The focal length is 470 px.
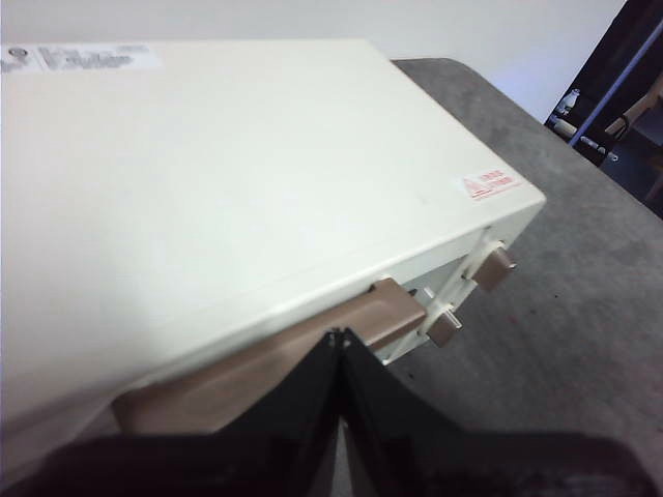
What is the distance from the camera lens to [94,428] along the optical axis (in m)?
0.167

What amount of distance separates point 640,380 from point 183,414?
52.7 centimetres

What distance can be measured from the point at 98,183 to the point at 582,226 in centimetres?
67.2

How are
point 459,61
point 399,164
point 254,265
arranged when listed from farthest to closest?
1. point 459,61
2. point 399,164
3. point 254,265

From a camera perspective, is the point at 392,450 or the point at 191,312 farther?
the point at 191,312

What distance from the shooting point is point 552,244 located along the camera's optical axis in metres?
0.641

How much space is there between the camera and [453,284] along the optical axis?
12.96 inches

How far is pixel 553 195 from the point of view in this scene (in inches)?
28.85

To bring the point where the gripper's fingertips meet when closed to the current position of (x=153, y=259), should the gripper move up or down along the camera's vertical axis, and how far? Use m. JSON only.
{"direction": "up", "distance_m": 0.025}

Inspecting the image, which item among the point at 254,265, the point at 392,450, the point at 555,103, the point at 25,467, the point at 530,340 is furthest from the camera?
the point at 555,103

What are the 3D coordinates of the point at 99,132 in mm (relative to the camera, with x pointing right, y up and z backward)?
(-117, 58, -232)

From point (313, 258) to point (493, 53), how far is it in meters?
1.056

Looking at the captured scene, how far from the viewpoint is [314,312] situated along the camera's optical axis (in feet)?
0.688

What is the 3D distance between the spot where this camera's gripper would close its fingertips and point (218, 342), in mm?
71

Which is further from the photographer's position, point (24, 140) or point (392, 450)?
point (24, 140)

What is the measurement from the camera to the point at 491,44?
1058 mm

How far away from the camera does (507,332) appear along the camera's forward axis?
0.503 m

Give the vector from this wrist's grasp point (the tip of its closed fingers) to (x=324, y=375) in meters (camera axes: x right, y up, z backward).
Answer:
(-0.004, 0.003, 0.023)

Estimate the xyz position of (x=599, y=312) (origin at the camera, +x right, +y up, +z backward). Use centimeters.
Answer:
(31.5, -7.7, -57.3)

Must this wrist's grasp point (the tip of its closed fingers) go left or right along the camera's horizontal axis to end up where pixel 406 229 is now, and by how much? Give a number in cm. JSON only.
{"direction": "right", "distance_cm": 3.5}

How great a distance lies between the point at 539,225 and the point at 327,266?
534 millimetres

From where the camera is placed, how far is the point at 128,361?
0.159 meters

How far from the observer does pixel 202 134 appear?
0.837 feet

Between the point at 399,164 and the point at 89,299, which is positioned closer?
the point at 89,299

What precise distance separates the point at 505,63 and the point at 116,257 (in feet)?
3.861

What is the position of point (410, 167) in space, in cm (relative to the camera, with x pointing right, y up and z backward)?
(4.4, 5.1, -29.1)

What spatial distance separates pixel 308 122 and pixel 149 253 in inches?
5.58
